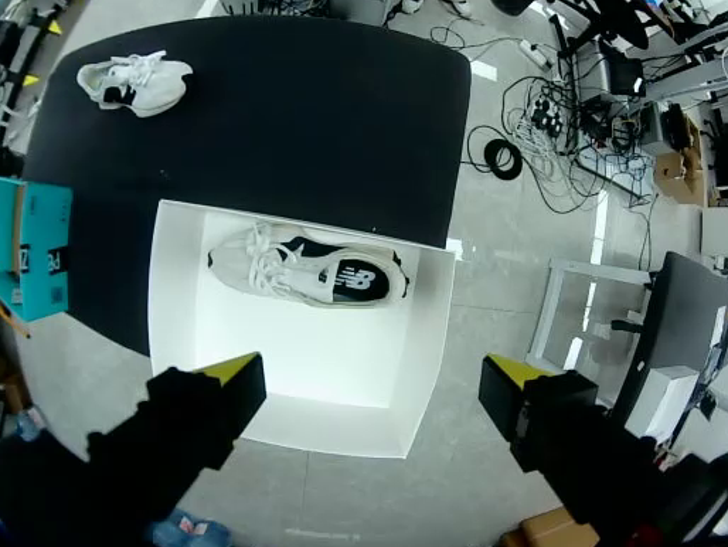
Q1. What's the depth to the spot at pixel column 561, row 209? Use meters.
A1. I'd say 1.28 meters.

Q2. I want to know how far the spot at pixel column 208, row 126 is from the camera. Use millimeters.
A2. Its depth is about 423 millimeters.

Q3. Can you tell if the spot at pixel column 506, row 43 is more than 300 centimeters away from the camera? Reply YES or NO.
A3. NO

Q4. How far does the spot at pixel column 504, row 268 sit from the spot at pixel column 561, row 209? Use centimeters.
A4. Close to 47 centimeters.

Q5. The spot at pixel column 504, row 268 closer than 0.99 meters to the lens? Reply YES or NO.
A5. NO

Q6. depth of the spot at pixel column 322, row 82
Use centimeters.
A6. It's roughly 43 centimeters from the lens.

